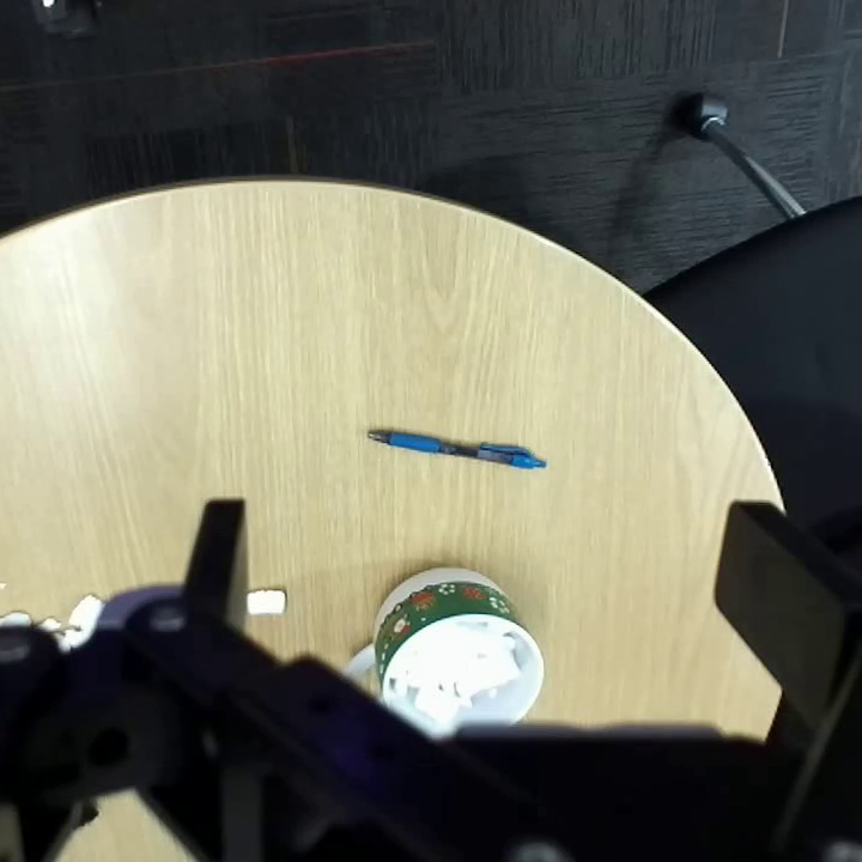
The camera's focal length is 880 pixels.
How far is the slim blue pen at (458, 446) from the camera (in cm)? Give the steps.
Physical span ≈ 14.0 cm
Edges: (369, 432), (545, 461)
Span in the image = √((545 − 369)² + (461 − 432)²) = 178 px
Distance from the camera = focal length × physical span ÷ span in the image = 880 × 14.0 ÷ 178 = 69.2 cm
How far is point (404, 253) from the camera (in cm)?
60.2
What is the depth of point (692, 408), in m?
0.677
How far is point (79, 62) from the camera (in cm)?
118.7
